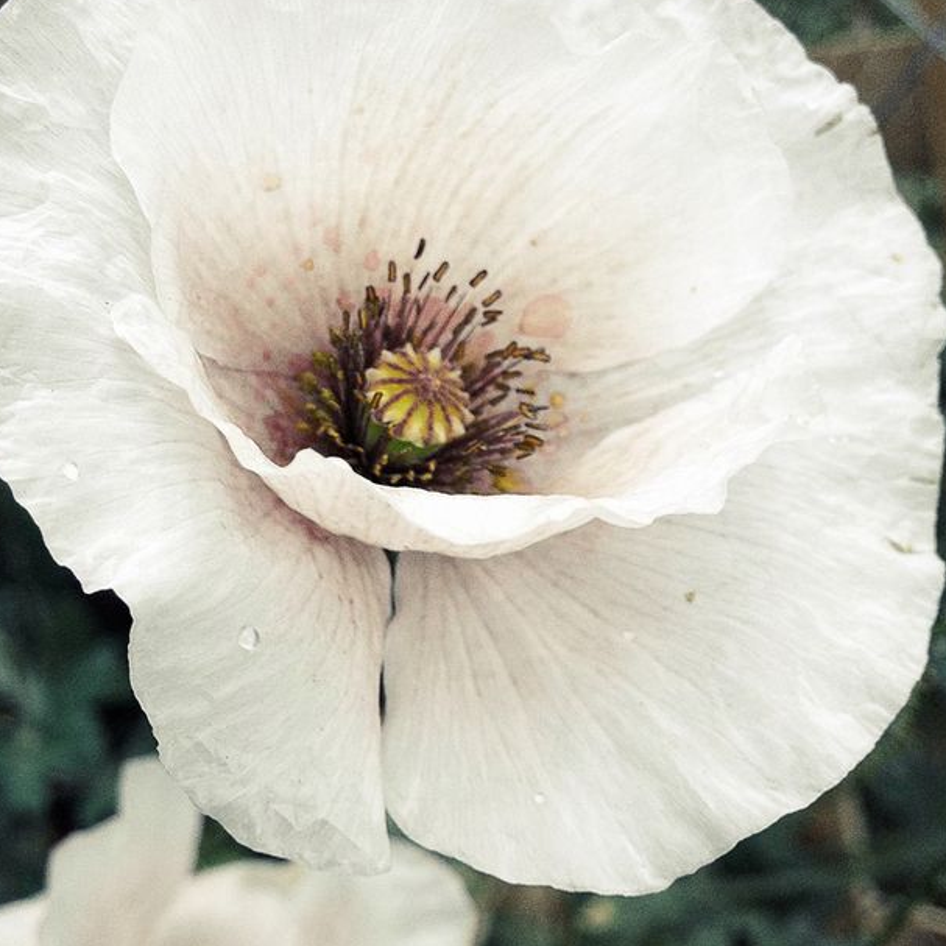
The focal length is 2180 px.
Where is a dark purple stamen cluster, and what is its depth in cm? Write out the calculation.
Position in the image: (426, 331)
Edges: (329, 337), (541, 443)
Size in pixels = √((541 - 329)² + (443 - 337)²) = 237 px
Physical size ≈ 2.0 cm
Depth = focal length · physical size / size in pixels = 2180 · 2.0 / 237 = 18.4 cm
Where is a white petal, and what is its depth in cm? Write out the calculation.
Position in the image: (150, 440)
Edges: (2, 19), (306, 853)
Size in pixels = √((306 - 2)² + (853 - 19)²) = 888 px
Physical size ≈ 6.3 cm
Depth = focal length · physical size / size in pixels = 2180 · 6.3 / 888 = 15.5 cm
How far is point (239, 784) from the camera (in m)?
0.154
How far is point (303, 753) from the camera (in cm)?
15.7
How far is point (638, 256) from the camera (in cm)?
17.5
